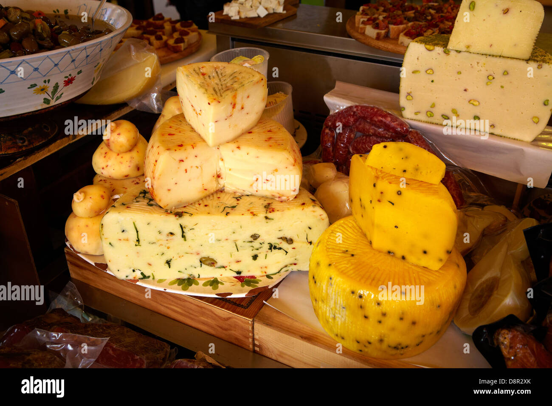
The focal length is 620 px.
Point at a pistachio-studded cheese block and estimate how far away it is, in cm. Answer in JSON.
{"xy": [209, 236], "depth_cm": 73.5}
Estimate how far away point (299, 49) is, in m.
1.142
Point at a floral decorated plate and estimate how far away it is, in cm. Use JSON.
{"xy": [199, 283], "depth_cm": 76.1}
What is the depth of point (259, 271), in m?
0.768
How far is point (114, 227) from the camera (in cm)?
72.6
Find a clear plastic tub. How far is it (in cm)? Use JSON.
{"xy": [246, 53], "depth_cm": 103.1}
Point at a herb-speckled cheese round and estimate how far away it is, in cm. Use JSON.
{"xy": [375, 304], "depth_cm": 63.4}
